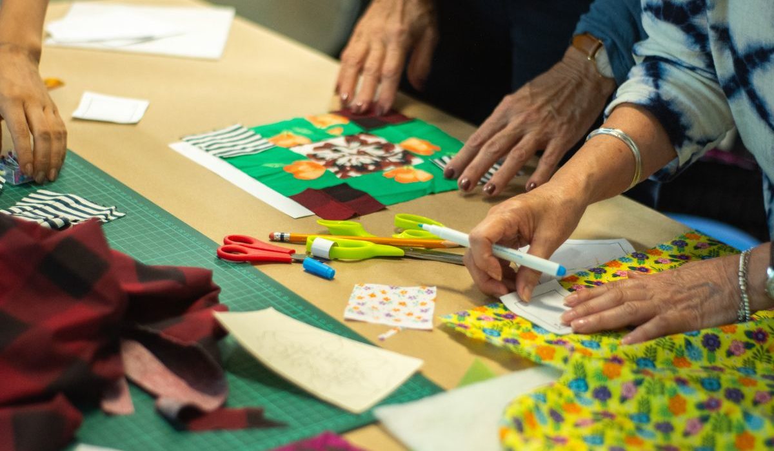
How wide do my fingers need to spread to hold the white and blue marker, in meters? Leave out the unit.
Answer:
0.011
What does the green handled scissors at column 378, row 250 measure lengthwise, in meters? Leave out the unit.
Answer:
0.144
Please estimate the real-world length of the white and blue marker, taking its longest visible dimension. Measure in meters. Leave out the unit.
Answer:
0.135
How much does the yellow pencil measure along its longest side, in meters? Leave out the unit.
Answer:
0.178
